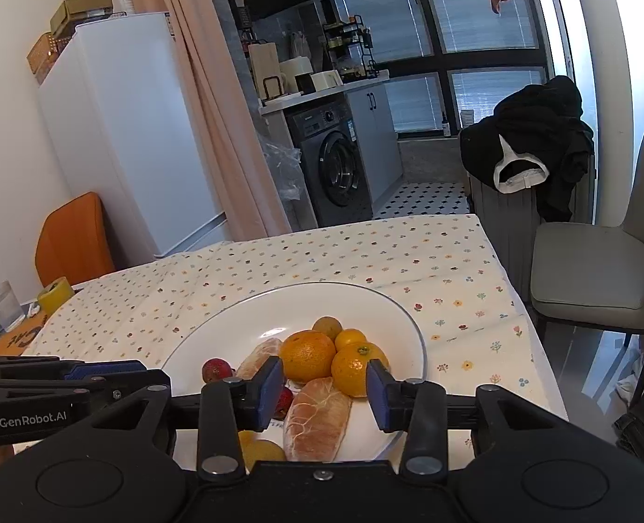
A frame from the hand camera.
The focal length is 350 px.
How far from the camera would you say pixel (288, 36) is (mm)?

2274 mm

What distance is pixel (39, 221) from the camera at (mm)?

1082 mm

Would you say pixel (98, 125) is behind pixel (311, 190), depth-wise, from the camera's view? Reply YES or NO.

NO

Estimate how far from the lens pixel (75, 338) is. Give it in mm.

421 mm

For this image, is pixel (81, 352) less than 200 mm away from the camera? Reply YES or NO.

NO

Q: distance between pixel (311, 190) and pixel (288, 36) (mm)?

1514 mm

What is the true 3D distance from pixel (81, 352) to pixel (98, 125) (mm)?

827 mm

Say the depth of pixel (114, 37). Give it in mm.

812 mm

